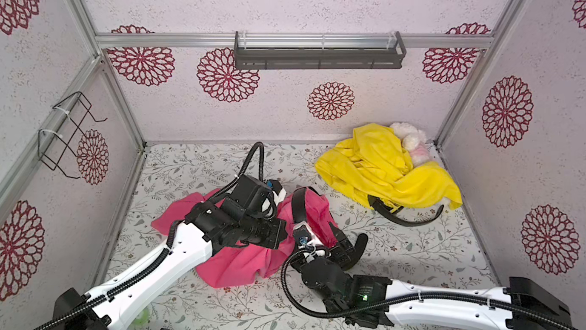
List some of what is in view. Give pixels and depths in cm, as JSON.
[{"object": "white pink plush toy", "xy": [413, 139], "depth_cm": 102.6}]
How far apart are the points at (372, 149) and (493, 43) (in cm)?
46.4
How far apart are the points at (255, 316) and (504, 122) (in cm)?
91.4
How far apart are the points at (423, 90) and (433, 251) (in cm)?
54.7
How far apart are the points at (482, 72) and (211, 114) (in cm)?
91.7
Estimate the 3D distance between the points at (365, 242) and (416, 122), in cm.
55.5
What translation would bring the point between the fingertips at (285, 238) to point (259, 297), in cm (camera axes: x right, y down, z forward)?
-6.9, 18.2, 10.2
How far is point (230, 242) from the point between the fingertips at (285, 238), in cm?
23.2
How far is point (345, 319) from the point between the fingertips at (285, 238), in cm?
24.2
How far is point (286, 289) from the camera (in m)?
0.625
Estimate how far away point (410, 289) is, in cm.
53.4
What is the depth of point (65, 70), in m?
0.837
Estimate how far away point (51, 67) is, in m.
0.784
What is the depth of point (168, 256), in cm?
47.3
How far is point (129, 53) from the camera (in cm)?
99.0
